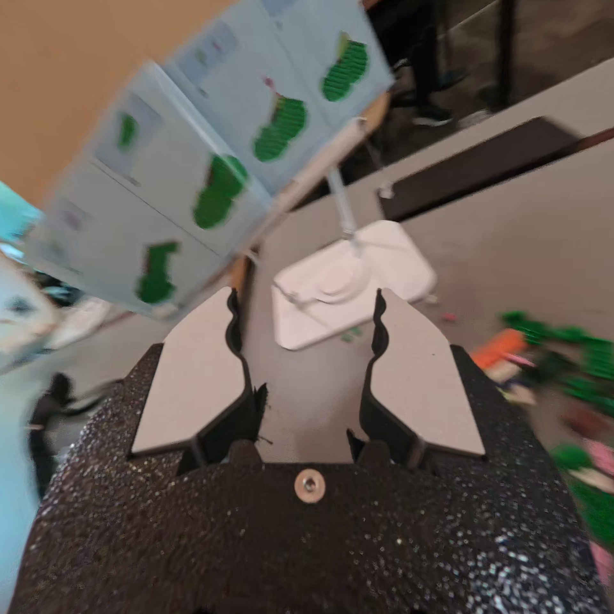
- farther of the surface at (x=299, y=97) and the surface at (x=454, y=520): The surface at (x=299, y=97)
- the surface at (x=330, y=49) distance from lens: 247 millimeters
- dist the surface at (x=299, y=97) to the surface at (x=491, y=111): 2065 millimeters
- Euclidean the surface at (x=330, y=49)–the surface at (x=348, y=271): 238 millimeters
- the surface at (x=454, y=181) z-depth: 395 millimeters
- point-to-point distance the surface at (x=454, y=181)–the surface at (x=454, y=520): 463 millimeters
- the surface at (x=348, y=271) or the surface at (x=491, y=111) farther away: The surface at (x=491, y=111)
